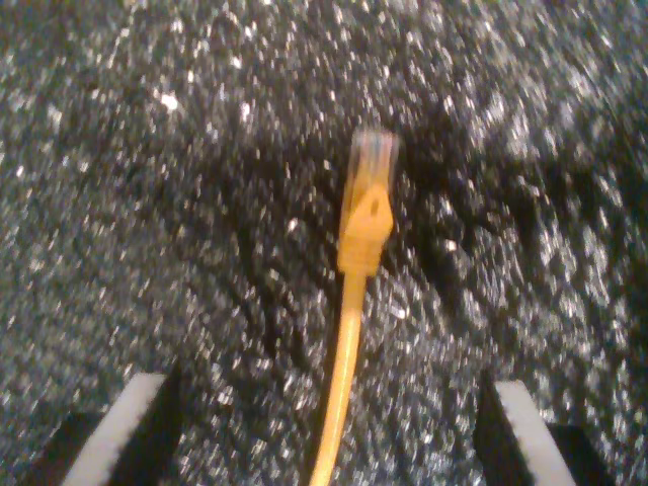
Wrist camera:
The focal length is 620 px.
depth to the spot at pixel (457, 248): 7.3 inches
straight-line distance the black bubble mat near (153, 203) to the spot at pixel (213, 236): 0.7 inches
depth reading for the black bubble mat near (153, 203): 6.7 inches
distance the spot at pixel (457, 248) to the spot at pixel (45, 168): 4.6 inches
camera range to the spot at pixel (319, 409): 7.8 inches
